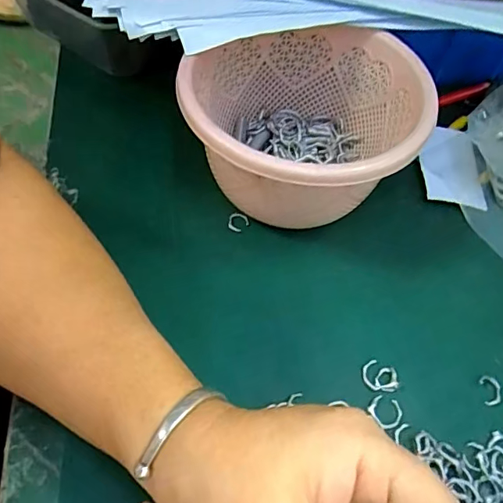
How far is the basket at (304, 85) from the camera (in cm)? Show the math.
Opposite edges: (177, 102), (438, 102)
Actual size ~ 16.9 cm
Size in pixels = 438 - 177 = 261 px
Focal length ~ 480 px
Distance from the camera = focal length * actual size / size in pixels = 480 * 16.9 / 261 = 31.1 cm
